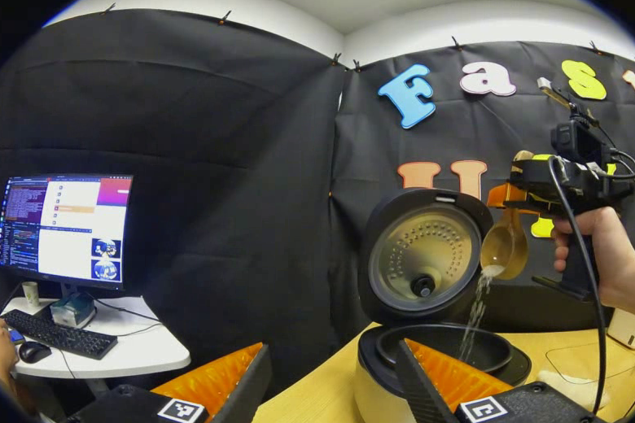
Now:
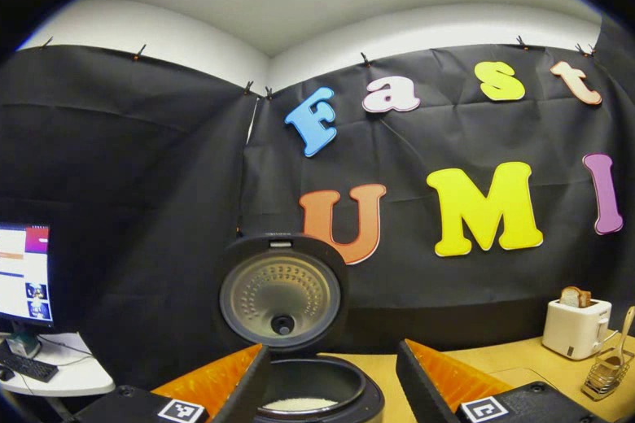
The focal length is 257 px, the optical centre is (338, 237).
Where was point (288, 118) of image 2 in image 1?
[382, 90]
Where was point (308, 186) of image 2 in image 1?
[407, 157]
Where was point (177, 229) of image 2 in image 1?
[269, 191]
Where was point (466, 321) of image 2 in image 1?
[550, 304]
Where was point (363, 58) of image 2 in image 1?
[454, 41]
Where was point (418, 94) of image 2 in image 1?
[513, 82]
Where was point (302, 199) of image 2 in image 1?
[401, 168]
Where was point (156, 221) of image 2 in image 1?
[246, 181]
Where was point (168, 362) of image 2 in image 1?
[240, 333]
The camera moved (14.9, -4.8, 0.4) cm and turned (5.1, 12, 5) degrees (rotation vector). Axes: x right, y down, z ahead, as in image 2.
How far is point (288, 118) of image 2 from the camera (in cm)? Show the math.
Same point in image 1: (382, 90)
Lens distortion: too large to triangulate
Depth by eye ~ 104.1 cm
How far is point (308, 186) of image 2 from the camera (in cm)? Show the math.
Same point in image 1: (407, 157)
Lens distortion: too large to triangulate
Depth by eye ~ 94.9 cm
